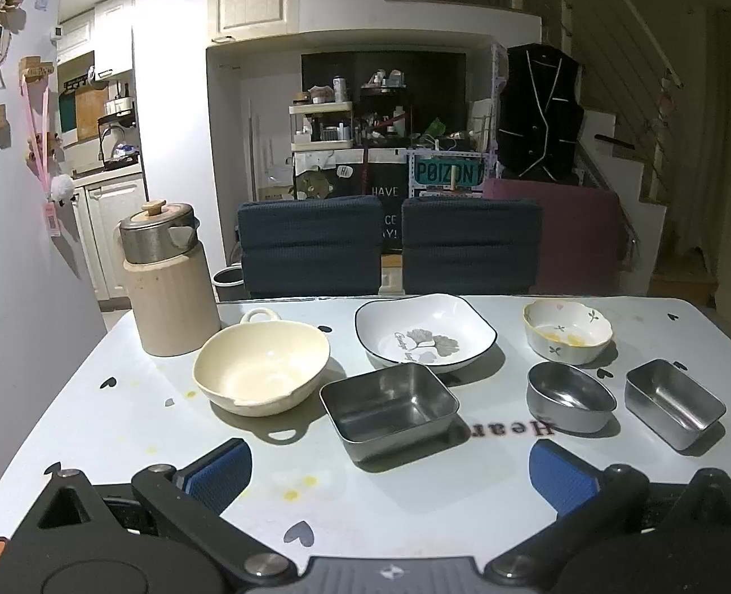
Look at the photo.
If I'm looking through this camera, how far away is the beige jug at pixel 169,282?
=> It's about 0.590 m away.
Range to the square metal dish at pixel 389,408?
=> Its depth is about 0.511 m.
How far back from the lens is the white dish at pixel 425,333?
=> It's about 0.676 m away.
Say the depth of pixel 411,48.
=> Close to 2.185 m.
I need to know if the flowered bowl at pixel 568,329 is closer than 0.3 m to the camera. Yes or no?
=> No.
